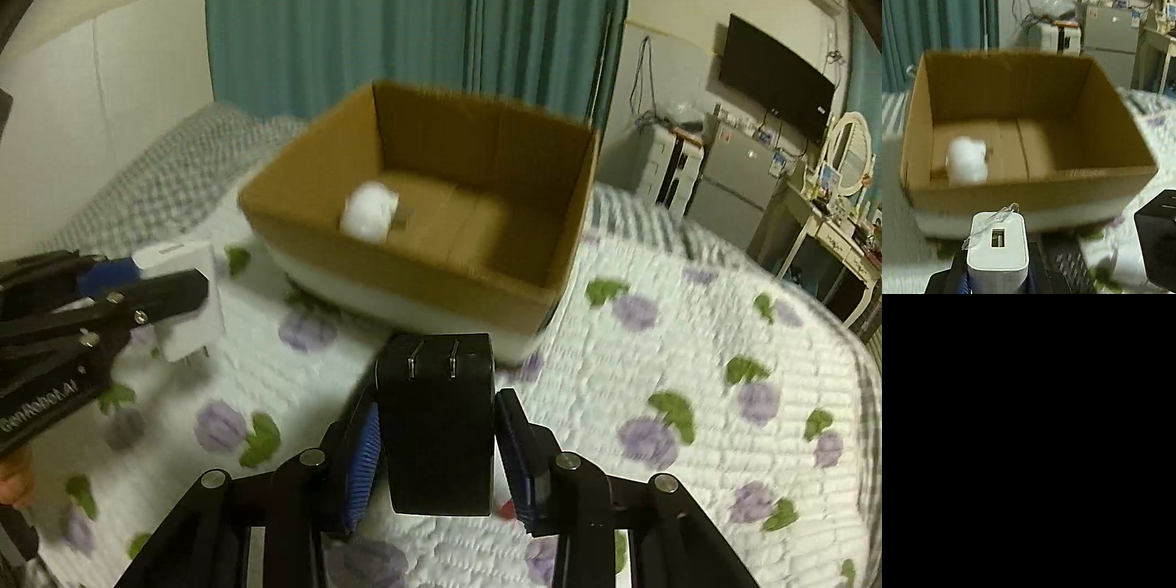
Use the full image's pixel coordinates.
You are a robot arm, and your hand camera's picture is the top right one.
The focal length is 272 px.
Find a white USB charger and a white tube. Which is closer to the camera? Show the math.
White USB charger: pixel (998, 268), depth ≈ 9.4 cm
White tube: pixel (1127, 264), depth ≈ 23.3 cm
Depths: 9.4 < 23.3
Closer: white USB charger
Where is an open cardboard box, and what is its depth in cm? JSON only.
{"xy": [1028, 127], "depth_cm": 37.7}
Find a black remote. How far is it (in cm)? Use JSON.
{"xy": [1066, 262], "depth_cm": 25.3}
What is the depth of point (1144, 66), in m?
1.798
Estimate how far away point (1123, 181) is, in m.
0.213
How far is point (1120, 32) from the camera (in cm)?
143.5
